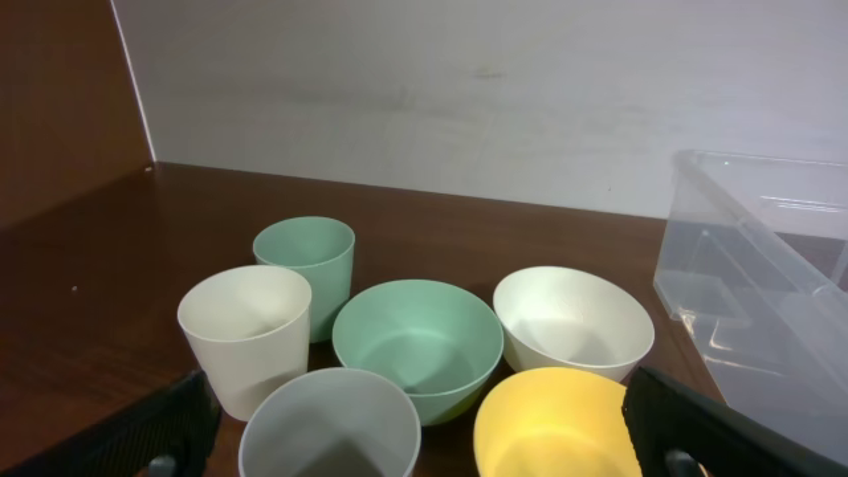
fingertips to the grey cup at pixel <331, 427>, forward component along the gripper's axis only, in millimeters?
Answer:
Roughly 89 mm ahead of the tips.
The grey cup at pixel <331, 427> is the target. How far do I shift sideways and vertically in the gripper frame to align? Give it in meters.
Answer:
Move the gripper 0.049 m left and 0.117 m down.
